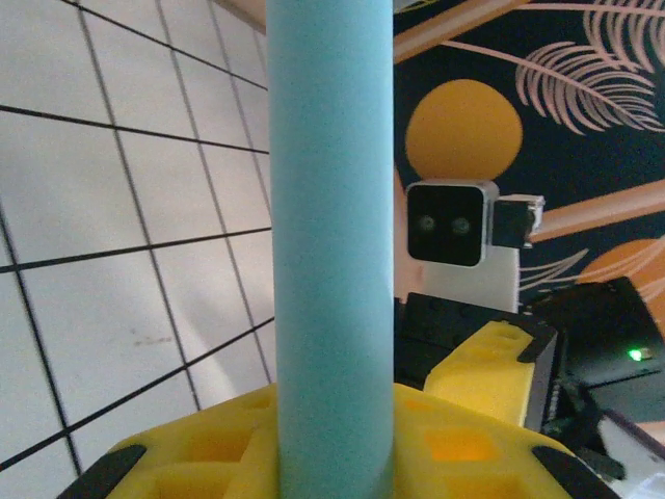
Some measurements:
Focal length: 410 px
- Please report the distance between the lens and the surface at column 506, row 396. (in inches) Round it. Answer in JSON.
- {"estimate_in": 5}
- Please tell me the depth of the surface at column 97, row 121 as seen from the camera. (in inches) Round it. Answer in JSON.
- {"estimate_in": 12}
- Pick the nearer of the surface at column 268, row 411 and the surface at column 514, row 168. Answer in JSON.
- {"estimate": "surface at column 268, row 411"}
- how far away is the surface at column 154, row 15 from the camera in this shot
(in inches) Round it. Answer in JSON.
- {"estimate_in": 16}
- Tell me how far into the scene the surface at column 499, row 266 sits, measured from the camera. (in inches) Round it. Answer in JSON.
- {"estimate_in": 8}
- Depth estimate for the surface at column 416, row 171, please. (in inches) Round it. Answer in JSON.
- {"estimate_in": 28}
